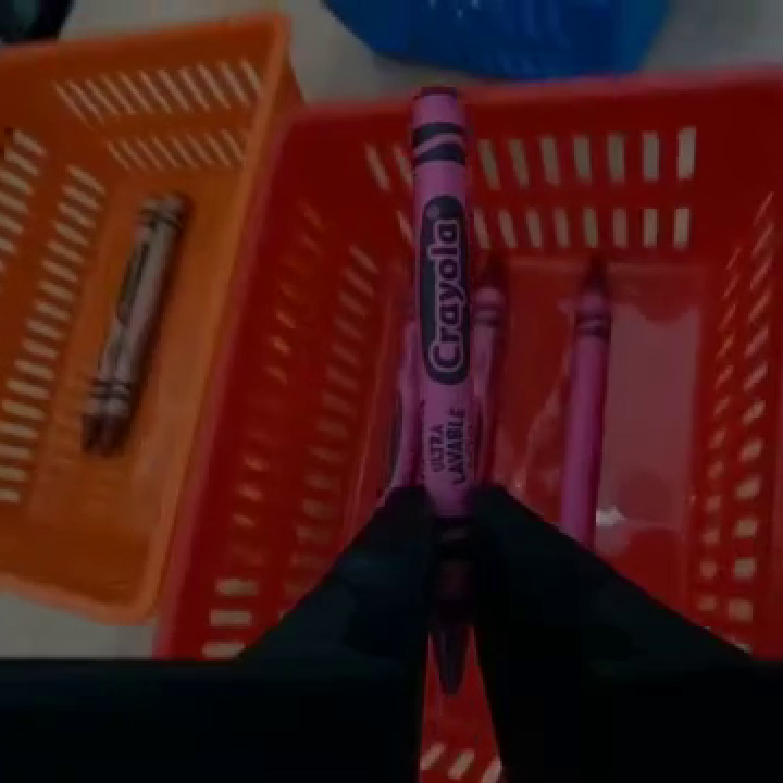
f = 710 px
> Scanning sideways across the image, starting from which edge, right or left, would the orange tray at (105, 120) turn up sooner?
left
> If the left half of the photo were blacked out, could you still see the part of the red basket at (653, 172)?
yes
